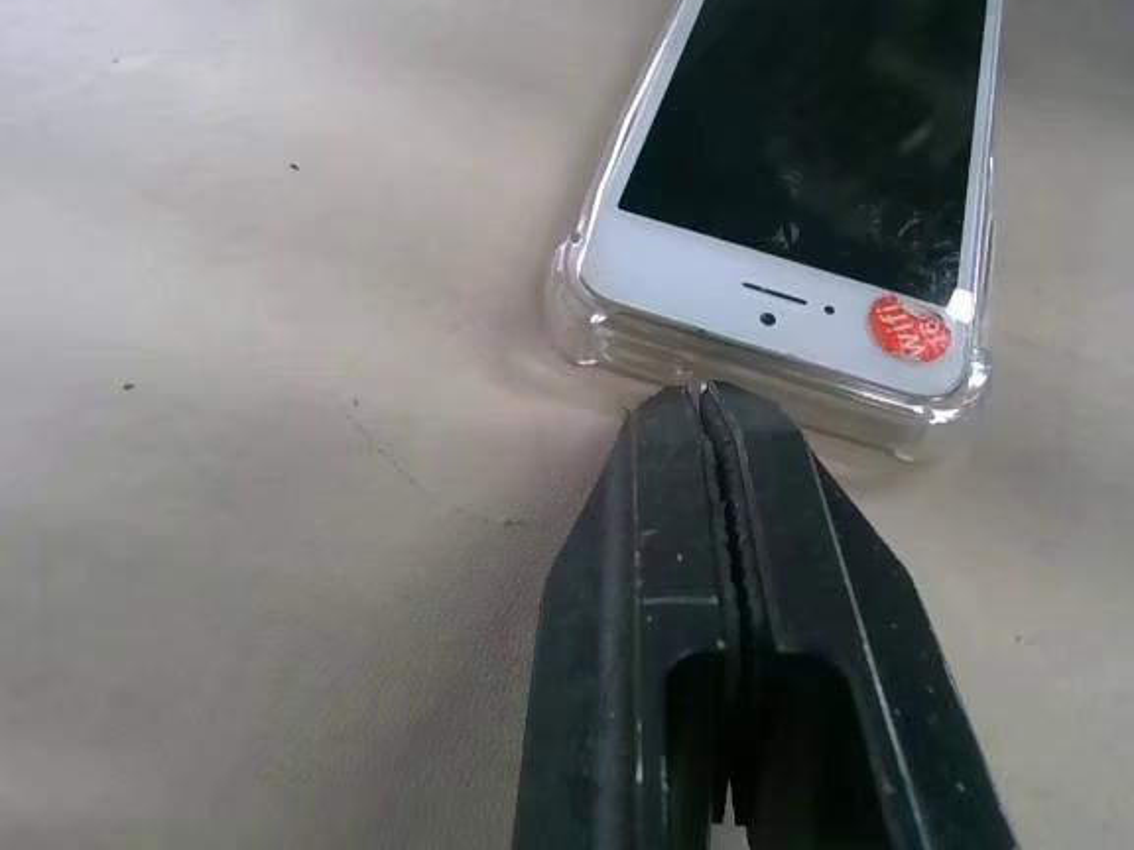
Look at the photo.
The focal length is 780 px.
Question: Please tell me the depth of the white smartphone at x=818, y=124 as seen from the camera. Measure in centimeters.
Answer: Somewhere near 12.0 cm.

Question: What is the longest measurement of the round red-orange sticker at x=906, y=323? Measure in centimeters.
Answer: 1.1 cm.

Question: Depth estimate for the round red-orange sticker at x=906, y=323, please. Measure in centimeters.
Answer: The depth is 10.4 cm.

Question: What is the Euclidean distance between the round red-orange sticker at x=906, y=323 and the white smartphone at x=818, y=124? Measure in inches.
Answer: Looks like 1.4 in.

